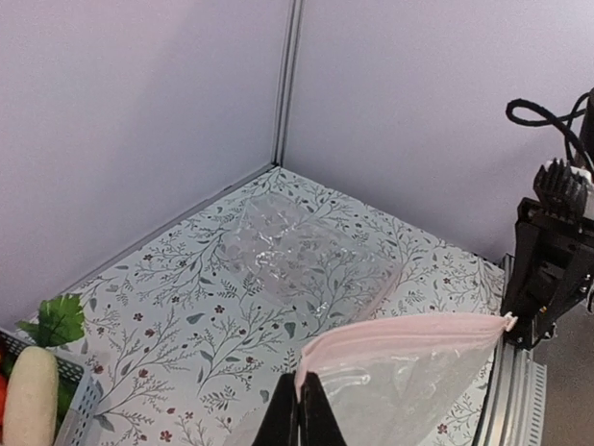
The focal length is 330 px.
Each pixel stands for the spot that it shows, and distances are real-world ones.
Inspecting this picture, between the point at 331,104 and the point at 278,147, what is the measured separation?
0.748 ft

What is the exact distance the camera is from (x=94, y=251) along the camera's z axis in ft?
1.82

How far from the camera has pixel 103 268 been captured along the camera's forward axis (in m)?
0.56

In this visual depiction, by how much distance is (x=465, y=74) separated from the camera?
2.055 feet

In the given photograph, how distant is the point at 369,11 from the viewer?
671 mm

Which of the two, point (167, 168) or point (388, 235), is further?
point (388, 235)

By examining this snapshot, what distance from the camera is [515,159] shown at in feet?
2.12

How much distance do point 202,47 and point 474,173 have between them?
686 millimetres

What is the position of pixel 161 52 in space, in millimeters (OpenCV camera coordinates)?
(-246, -310, 508)

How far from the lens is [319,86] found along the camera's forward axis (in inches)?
33.24

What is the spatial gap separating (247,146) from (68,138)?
1.662 feet

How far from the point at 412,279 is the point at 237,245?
0.37 m

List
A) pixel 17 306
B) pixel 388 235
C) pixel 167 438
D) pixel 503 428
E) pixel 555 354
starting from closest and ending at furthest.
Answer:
1. pixel 167 438
2. pixel 503 428
3. pixel 17 306
4. pixel 555 354
5. pixel 388 235

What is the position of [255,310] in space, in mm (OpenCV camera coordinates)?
(-72, 151, 546)

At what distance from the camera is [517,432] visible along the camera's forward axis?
1.246 feet

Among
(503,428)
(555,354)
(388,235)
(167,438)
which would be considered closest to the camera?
(167,438)

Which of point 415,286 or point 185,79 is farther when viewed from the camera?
point 415,286

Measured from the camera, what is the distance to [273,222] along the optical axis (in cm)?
75.1

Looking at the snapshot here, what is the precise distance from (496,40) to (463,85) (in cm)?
13.4

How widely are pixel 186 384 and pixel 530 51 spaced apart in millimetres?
904

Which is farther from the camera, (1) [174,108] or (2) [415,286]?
(2) [415,286]

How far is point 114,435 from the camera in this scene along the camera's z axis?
0.33m

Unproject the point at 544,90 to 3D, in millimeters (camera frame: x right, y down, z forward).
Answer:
(546, -289, 540)
